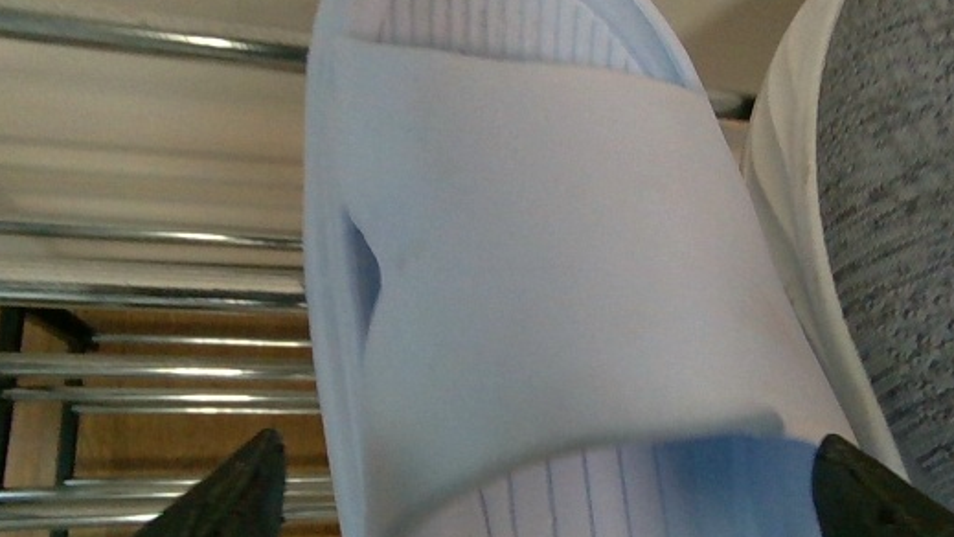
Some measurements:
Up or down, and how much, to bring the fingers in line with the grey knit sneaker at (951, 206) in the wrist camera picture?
0.008 metres up
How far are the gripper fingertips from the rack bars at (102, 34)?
About 0.132 metres
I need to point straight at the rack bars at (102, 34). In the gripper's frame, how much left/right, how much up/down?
0.091 metres left and 0.039 metres up
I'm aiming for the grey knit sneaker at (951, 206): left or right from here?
Right
